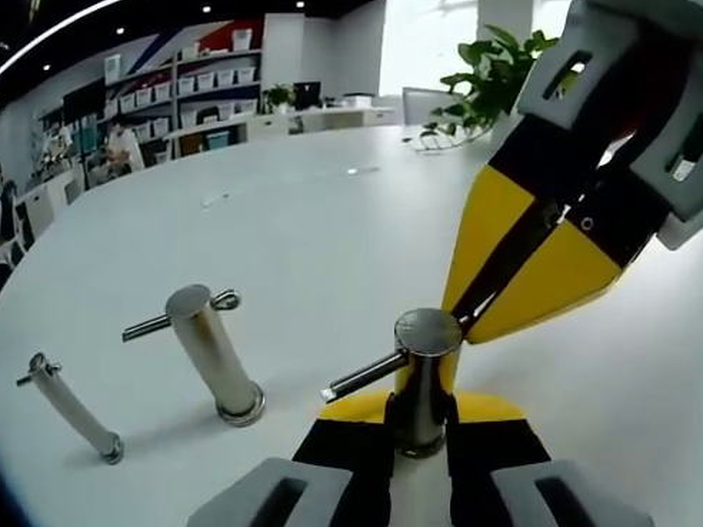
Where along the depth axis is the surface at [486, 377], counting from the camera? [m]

0.136

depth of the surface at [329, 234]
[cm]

28.7

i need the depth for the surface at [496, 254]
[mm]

80

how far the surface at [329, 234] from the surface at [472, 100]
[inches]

23.3

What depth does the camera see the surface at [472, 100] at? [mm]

626

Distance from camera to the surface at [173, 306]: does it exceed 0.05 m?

yep

